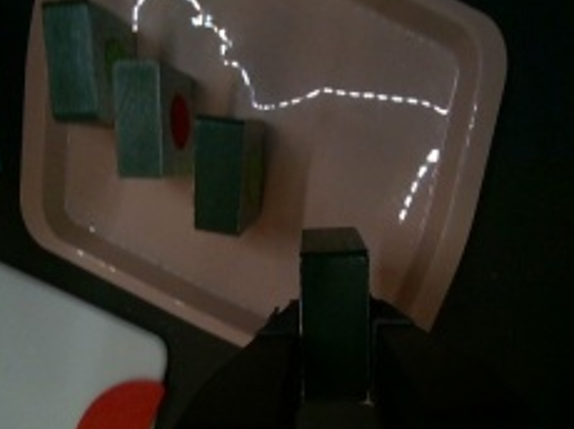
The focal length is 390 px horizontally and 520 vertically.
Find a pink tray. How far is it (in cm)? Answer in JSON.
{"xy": [360, 63], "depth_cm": 18.5}
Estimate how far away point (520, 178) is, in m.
0.184
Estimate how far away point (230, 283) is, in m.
0.208
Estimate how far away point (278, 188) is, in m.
0.198
